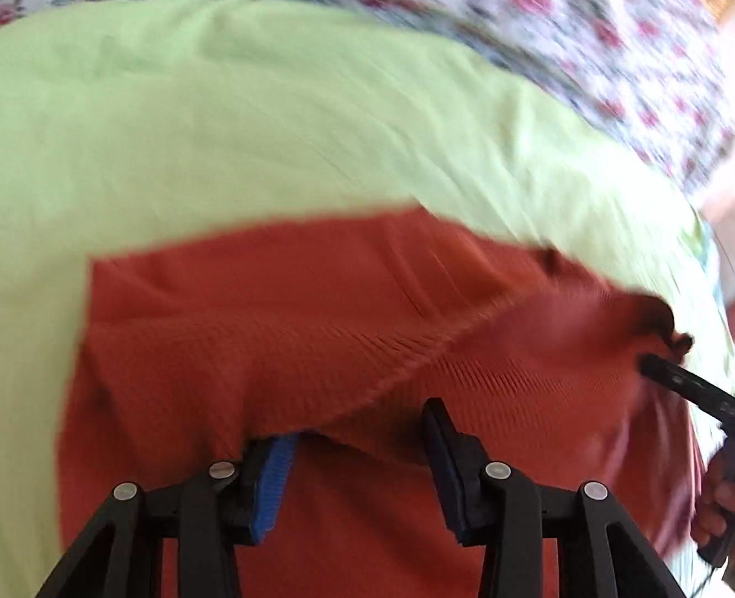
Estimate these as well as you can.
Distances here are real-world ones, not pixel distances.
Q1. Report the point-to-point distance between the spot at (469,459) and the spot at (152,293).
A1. 13.8 cm

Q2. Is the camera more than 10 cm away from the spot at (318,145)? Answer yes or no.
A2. yes

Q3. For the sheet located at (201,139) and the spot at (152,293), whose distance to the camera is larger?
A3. the sheet located at (201,139)

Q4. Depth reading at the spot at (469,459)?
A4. 8.2 cm

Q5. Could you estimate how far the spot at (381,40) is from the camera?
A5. 19.6 cm

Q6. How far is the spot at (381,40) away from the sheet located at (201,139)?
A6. 14.6 cm

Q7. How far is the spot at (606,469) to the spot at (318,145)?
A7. 28.7 cm

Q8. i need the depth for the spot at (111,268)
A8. 12.5 cm

